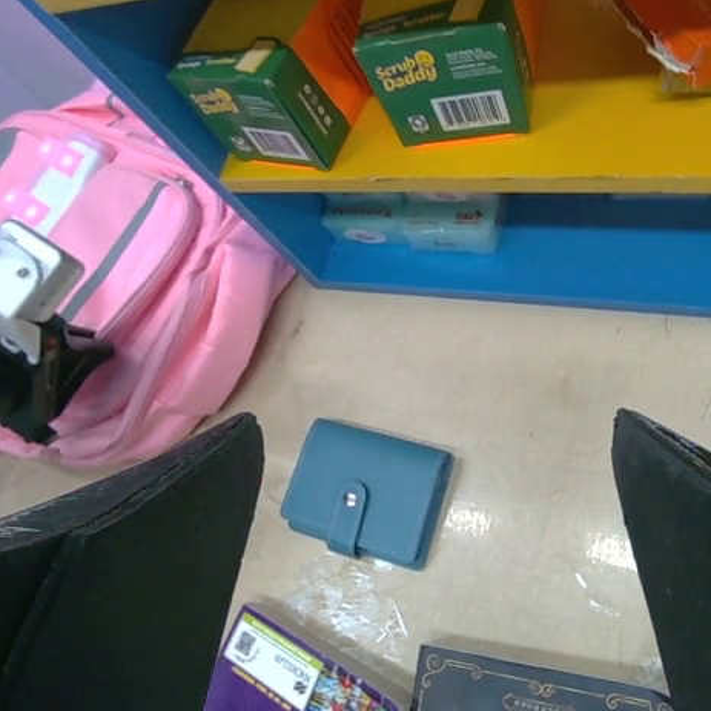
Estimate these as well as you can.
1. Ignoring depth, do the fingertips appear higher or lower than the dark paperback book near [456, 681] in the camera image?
higher
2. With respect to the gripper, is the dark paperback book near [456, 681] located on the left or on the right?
right
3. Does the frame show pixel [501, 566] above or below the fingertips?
below
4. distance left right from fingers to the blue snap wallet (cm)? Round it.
5 cm to the left
